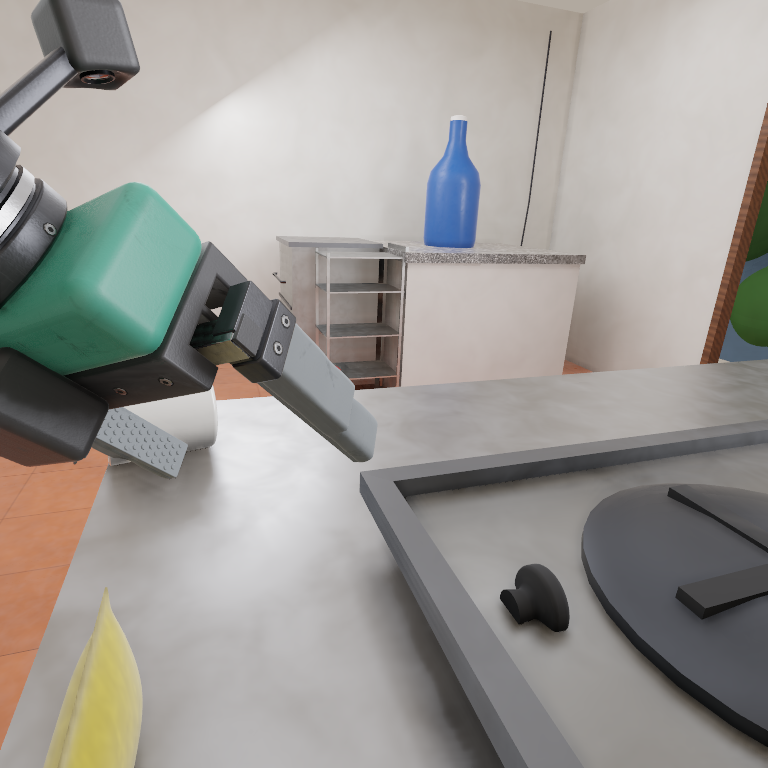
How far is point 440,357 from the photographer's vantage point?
3258 millimetres

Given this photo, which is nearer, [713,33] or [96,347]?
[96,347]

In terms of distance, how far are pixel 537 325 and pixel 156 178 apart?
2.784 metres

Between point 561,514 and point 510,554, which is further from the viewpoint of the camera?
point 561,514

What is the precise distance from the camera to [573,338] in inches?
169.63

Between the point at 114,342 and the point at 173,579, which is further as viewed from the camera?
the point at 173,579

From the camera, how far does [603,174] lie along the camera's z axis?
3.856 meters

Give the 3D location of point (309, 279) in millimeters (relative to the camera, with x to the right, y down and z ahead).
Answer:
(-482, -676, 3222)

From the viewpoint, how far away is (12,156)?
13.3cm

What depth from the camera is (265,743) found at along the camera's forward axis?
23.6 centimetres

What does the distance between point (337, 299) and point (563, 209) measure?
231.6 centimetres

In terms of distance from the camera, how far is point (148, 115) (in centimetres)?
326.0

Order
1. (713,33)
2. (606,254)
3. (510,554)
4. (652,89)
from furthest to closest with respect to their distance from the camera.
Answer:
(606,254) > (652,89) > (713,33) > (510,554)

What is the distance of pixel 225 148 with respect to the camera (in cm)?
346.0

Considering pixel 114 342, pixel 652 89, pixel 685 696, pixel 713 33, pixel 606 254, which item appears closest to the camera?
pixel 114 342

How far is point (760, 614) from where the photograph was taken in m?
0.253

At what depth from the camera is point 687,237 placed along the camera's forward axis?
3.215 meters

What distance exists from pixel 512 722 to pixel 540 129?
470.5 centimetres

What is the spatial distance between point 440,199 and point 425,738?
349.6 centimetres

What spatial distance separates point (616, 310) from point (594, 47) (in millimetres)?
2045

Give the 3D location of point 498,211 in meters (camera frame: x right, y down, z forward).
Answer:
(0.978, -1.474, 4.258)

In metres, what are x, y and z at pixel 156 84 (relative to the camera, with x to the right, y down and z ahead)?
(-1.470, -1.935, 3.220)

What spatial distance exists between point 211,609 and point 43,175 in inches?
151.09
